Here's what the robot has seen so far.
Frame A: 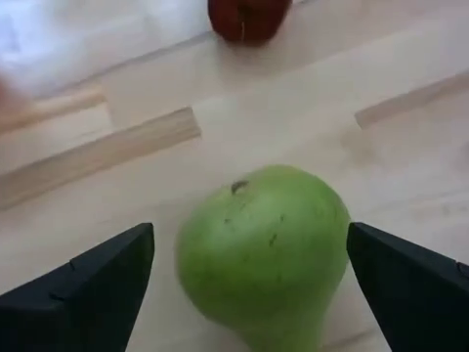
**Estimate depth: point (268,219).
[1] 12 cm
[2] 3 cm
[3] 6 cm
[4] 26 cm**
1

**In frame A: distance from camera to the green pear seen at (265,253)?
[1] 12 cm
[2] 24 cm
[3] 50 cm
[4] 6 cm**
1

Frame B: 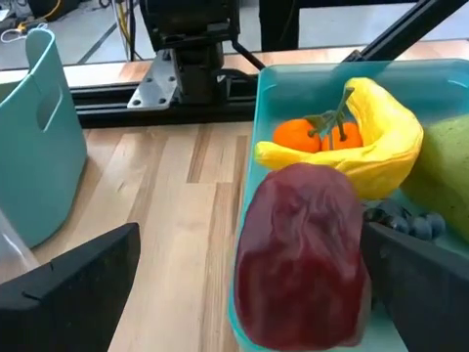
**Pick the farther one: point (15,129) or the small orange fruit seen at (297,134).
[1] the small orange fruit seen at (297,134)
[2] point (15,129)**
1

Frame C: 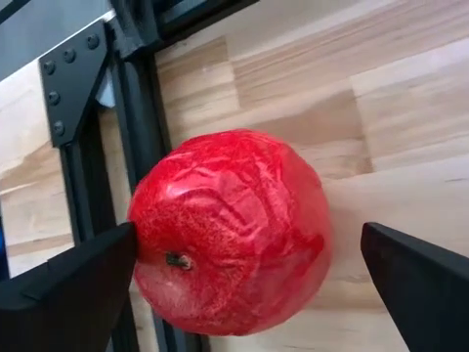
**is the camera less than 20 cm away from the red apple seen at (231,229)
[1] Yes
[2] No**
1

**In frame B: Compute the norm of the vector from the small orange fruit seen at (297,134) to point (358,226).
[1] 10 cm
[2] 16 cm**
2

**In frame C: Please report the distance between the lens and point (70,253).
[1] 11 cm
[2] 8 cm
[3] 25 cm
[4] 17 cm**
2

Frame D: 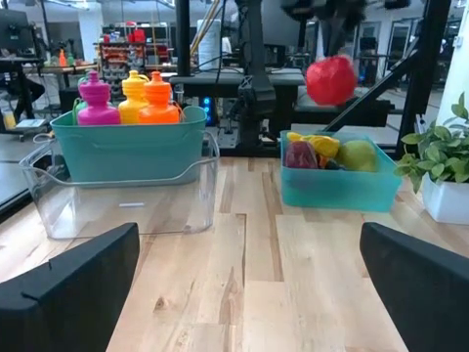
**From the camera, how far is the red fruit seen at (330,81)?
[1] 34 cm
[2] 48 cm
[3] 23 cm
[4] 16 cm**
2

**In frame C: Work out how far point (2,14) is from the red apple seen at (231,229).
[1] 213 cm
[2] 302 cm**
1

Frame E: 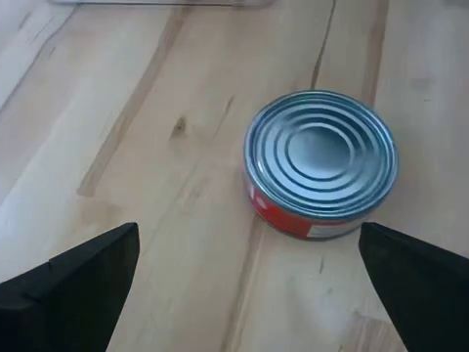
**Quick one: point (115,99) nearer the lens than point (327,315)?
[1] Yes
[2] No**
2

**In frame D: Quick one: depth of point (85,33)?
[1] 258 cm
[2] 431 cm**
2

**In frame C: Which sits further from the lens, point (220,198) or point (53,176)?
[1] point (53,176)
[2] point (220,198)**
1

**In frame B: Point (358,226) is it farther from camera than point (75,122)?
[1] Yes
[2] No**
2

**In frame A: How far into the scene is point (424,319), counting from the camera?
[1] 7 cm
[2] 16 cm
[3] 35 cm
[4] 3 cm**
1

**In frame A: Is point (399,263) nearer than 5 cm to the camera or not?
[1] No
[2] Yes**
1

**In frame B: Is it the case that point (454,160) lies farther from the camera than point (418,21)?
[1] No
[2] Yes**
1

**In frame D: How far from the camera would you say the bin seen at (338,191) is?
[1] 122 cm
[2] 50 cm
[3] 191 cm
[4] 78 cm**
2

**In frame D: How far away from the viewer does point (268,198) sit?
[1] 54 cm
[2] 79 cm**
1

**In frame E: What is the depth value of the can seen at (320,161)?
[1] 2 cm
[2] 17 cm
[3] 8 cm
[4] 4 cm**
2

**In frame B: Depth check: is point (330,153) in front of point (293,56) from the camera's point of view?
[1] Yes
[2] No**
1

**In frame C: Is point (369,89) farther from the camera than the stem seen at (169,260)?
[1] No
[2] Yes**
2

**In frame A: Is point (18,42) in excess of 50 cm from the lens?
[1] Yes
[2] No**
2

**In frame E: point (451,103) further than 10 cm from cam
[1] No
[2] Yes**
2

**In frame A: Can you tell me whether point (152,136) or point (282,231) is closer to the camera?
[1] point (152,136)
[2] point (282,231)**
2

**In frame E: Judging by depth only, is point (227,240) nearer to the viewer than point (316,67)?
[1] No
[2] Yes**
2

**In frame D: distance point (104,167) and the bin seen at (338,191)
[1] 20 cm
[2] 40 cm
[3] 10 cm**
2

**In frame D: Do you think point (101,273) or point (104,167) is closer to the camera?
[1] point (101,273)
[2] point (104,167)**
1

